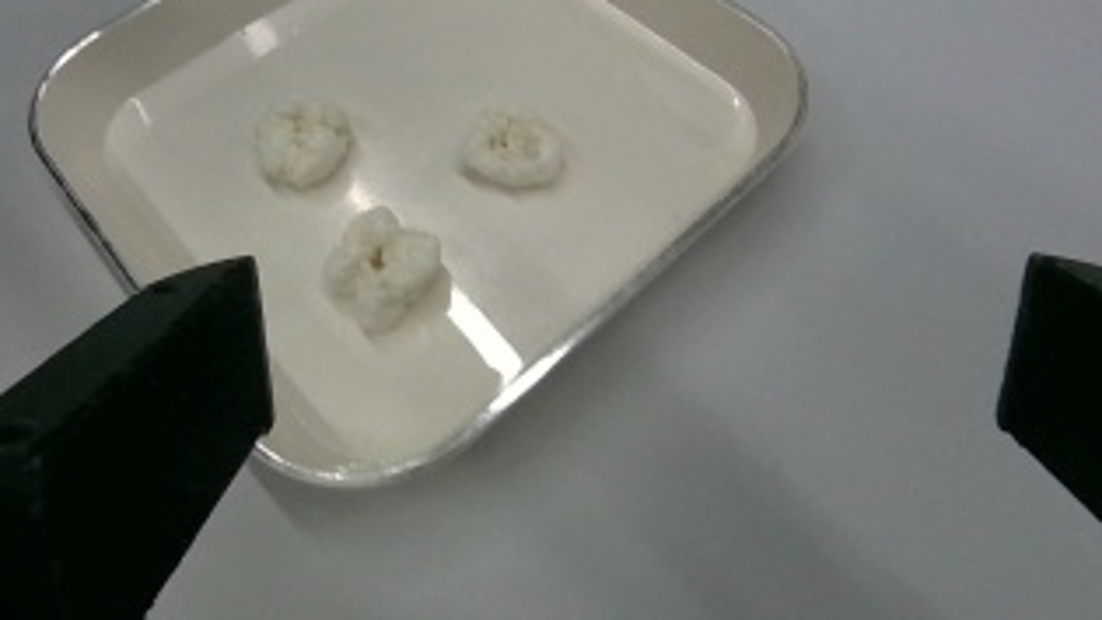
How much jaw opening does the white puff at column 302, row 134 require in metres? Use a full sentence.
In reality, the white puff at column 302, row 134 is 0.022 m wide.

